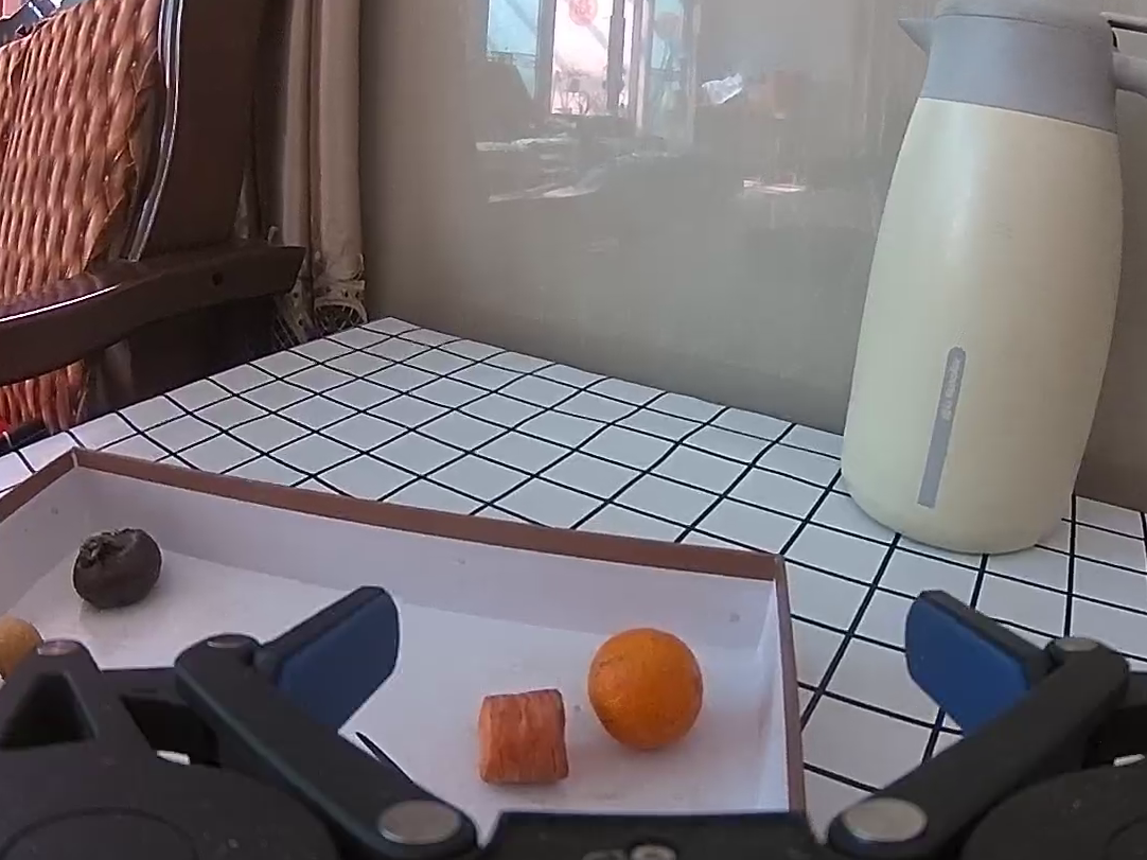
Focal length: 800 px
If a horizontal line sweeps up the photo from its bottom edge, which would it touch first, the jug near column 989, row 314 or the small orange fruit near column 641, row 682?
the small orange fruit

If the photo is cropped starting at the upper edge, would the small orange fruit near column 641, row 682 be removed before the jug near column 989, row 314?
no

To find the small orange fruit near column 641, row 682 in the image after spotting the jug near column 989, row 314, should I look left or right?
left

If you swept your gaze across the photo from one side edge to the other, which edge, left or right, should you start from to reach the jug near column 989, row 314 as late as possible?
left

